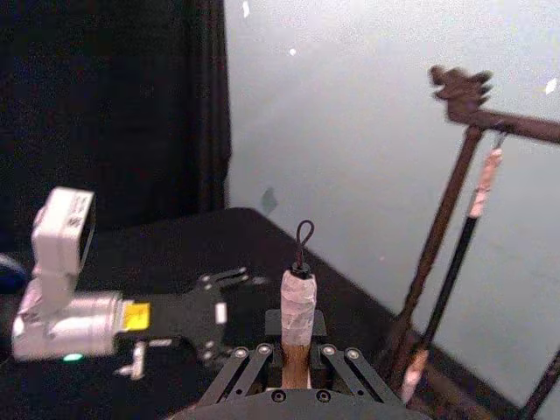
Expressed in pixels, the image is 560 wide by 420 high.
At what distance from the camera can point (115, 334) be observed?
0.299 m

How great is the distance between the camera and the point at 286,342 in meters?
0.138

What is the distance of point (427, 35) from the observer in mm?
424

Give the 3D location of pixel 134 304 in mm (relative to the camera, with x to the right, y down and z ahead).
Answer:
(-134, 88, 320)

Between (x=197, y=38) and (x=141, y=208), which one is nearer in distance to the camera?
(x=197, y=38)

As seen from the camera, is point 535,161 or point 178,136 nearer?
point 535,161

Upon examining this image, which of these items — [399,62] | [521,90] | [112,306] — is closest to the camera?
[112,306]

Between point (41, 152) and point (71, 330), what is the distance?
53.6 centimetres

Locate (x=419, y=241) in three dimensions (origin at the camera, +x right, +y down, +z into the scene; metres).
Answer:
(0.204, 0.044, 0.495)

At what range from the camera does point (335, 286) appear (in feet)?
1.976

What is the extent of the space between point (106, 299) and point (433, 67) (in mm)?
339

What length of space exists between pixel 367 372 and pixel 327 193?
20.72 inches

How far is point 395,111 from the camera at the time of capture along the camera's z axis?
48.5 cm

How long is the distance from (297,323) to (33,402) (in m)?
0.404

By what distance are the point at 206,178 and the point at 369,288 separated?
51.7 cm

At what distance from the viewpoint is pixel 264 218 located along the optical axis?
0.828 metres

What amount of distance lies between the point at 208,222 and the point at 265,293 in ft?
0.914

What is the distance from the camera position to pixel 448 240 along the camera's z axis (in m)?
0.456

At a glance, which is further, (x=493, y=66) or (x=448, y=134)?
(x=448, y=134)

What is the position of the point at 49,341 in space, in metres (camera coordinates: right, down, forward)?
(-0.188, 0.108, 0.281)

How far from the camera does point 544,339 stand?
0.382 meters

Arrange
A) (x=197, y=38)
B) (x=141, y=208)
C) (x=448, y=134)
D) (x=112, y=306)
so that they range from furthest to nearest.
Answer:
(x=141, y=208) → (x=197, y=38) → (x=448, y=134) → (x=112, y=306)

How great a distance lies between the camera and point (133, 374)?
11.61 inches
